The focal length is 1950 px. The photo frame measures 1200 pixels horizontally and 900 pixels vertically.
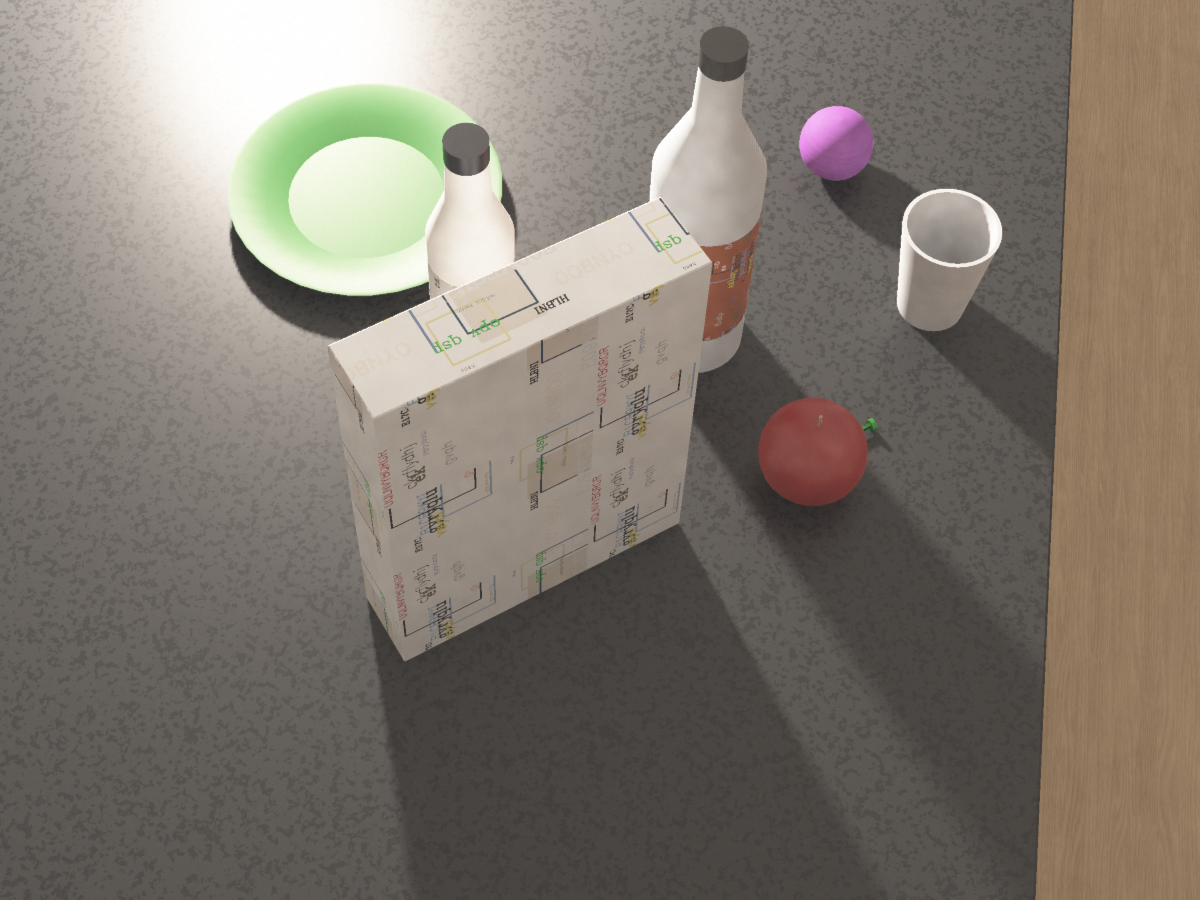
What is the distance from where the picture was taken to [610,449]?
47.77 inches

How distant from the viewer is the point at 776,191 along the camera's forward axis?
151.5 centimetres

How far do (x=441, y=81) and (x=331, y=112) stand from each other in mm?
96

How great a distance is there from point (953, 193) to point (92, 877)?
751 mm

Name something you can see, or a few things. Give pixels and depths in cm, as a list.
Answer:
- box [522, 424]: 113.0 cm
- cup [948, 240]: 143.7 cm

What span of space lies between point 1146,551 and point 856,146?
939 millimetres

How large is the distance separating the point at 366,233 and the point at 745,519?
1.213 feet

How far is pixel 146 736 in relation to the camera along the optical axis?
1.260m

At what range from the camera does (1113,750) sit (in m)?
2.105

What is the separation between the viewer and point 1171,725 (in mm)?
2123

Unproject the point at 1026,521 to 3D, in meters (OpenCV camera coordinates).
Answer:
(0.299, 0.050, 1.364)

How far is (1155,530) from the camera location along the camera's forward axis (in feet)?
7.389

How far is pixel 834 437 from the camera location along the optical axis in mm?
1316

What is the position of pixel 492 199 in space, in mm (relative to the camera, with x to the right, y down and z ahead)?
(-70, -164, 1277)

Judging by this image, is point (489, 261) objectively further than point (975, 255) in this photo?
No

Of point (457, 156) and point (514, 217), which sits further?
point (514, 217)

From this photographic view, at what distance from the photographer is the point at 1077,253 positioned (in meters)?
2.463

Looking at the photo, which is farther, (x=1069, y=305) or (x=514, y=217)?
(x=1069, y=305)
